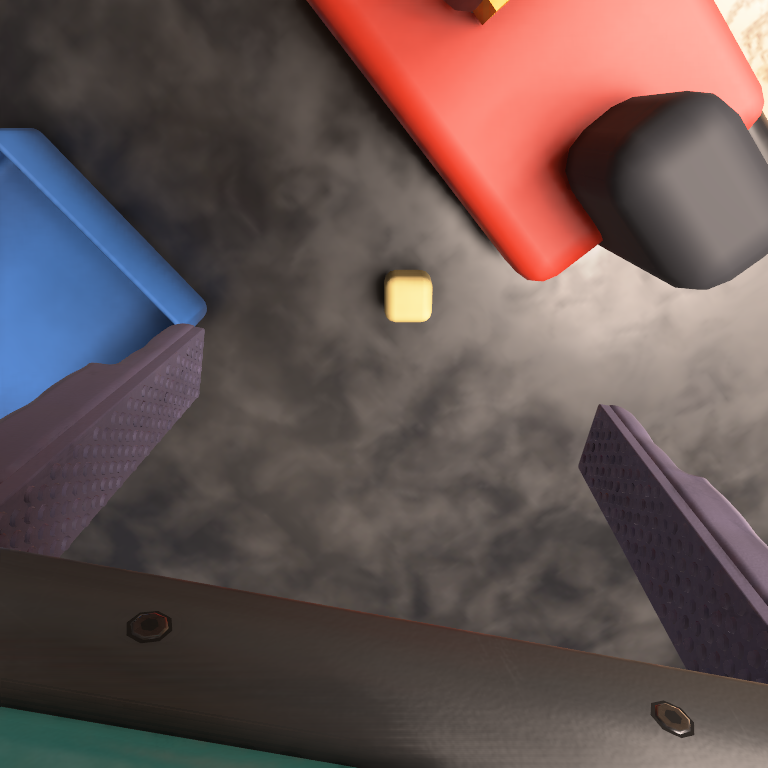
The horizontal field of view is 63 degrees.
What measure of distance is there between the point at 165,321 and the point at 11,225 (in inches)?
3.72

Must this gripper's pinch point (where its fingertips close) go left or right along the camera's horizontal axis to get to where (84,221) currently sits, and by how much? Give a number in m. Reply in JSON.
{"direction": "left", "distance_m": 0.148}

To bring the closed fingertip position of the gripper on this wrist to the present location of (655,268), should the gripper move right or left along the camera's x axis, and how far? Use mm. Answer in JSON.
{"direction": "right", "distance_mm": 100}

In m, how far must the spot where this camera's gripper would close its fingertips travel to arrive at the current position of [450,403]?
0.18

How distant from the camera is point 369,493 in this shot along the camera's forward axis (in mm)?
414

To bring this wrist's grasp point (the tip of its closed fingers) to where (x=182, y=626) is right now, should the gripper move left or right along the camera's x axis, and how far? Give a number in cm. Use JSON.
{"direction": "left", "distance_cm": 2.6}

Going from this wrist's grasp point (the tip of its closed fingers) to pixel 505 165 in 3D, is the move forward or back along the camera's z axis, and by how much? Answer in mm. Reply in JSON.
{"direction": "forward", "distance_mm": 70}

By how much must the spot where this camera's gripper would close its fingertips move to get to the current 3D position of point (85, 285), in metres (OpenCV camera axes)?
(-0.174, -0.061, 0.150)

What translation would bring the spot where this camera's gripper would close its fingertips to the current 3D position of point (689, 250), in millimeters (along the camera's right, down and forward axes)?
(105, -53, 17)

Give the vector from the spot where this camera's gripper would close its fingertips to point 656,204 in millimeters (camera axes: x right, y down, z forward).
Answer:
(90, -67, 11)

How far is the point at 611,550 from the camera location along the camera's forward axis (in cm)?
43.2

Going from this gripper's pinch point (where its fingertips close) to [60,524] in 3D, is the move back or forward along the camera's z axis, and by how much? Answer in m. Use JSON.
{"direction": "back", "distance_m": 0.086}

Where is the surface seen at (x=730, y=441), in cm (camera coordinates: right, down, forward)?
(22.0, 3.6, 40.0)

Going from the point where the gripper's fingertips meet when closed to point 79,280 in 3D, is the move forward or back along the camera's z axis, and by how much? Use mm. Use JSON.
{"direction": "forward", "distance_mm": 149}

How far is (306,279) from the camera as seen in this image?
14.18 inches

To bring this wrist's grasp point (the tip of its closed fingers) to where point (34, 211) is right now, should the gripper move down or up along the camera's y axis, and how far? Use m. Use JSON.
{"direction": "up", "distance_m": 0.099}

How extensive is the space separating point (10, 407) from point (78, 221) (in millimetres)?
152

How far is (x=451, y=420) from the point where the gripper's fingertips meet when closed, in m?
0.19

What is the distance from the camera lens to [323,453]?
0.40 meters

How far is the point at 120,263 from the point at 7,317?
0.11m
